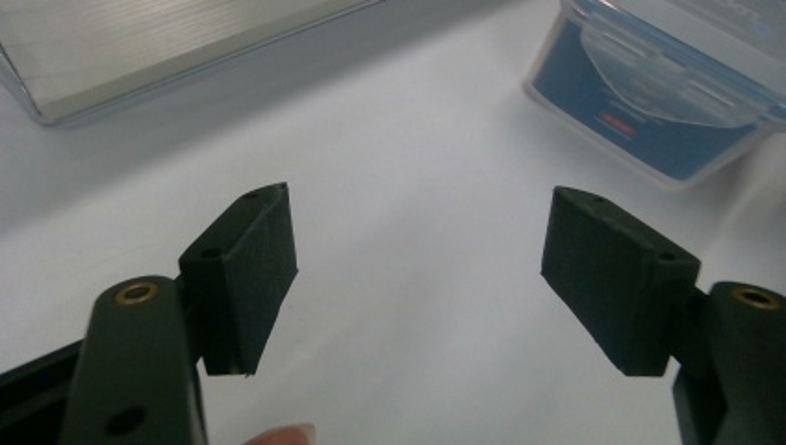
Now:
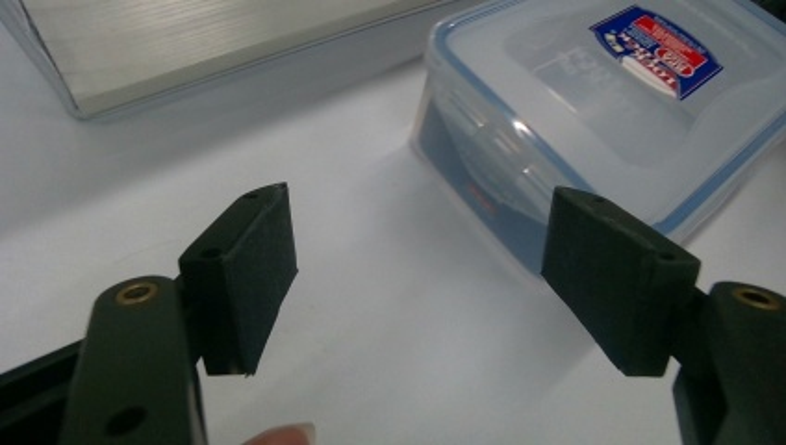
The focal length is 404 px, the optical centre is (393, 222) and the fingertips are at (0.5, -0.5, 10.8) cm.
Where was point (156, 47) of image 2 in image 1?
[121, 46]
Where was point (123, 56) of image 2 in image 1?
[86, 58]
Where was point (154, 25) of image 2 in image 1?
[118, 23]
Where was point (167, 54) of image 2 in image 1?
[133, 54]
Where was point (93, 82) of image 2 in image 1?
[55, 86]
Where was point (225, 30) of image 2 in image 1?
[195, 24]
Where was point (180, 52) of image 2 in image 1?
[147, 51]
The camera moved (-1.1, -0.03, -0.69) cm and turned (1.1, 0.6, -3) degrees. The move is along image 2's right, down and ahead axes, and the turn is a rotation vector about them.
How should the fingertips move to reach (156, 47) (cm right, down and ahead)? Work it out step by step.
Same point in image 1: (121, 46)
Lens distortion: small
Without the rotation = (121, 46) rotated by (-1.1, -0.6, 3) degrees = (127, 40)
Disparity in x = 127 - 156 = -29 px
Pixels from centre = 127 - 393 = -266 px
Depth = (focal length * move right - pixels from centre * move ahead) / disparity = (404 * (-1.1) - (-266) * (-0.69)) / (-29) = (-444.4 - 183.54) / (-29) = -627.94 / (-29) = 21.7 cm
Right of the camera ≈ -12.9 cm
Down from the camera ≈ -9.5 cm
Offset = (right, down, depth) - fingertips = (-12.9, -9.5, 21.7) - (0.5, -0.5, 10.8) = (-13.4, -9.0, 10.9) cm
Would the fingertips close on that exact spot? no
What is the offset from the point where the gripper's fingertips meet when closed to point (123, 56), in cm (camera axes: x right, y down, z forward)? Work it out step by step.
Same point in image 1: (86, 58)
Lens distortion: small
Without the rotation = (86, 58) rotated by (-1.1, -0.6, 3) degrees = (91, 50)
Disparity in x = 91 - 123 = -32 px
Pixels from centre = 91 - 393 = -302 px
Depth = (focal length * move right - pixels from centre * move ahead) / disparity = (404 * (-1.1) - (-302) * (-0.69)) / (-32) = (-444.4 - 208.38) / (-32) = -652.78 / (-32) = 20.4 cm
Right of the camera ≈ -13.8 cm
Down from the camera ≈ -8.5 cm
Offset = (right, down, depth) - fingertips = (-13.8, -8.5, 20.4) - (0.5, -0.5, 10.8) = (-14.3, -8.0, 9.6) cm
Would the fingertips close on that exact spot? no
